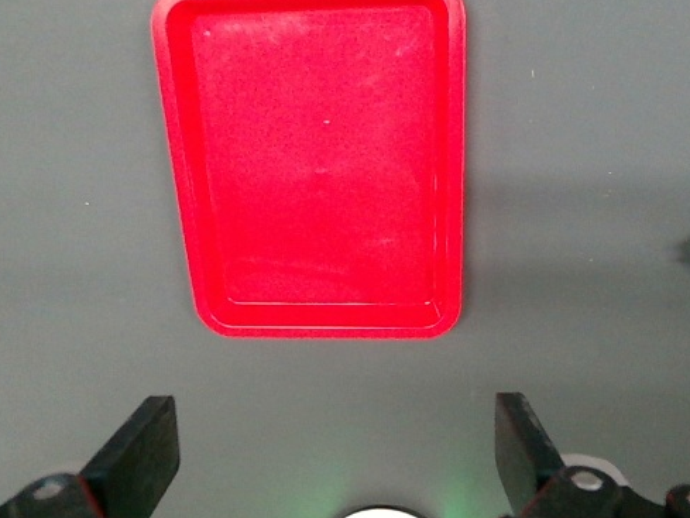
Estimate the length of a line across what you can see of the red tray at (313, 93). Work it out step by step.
Real size ≈ 27.0 cm
Edge pixels: (171, 155), (463, 155)
Size in the image = 463 − 171 = 292 px
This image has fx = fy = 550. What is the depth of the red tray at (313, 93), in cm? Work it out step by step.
Distance from the camera = focal length × real size ÷ size in the image = 550 × 27.0 ÷ 292 = 50.9 cm
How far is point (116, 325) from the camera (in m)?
0.594
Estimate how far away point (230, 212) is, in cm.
54.1
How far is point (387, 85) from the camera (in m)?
0.489
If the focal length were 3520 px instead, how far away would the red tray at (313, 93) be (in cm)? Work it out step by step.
Distance from the camera = focal length × real size ÷ size in the image = 3520 × 27.0 ÷ 292 = 325.5 cm
